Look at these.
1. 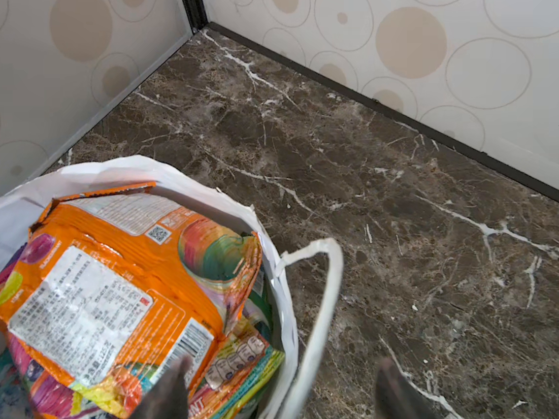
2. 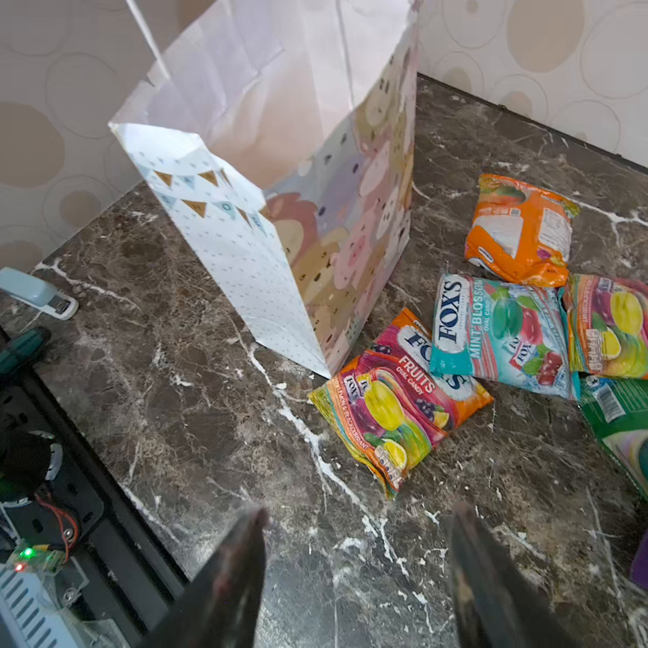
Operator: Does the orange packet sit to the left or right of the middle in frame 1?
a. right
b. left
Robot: b.
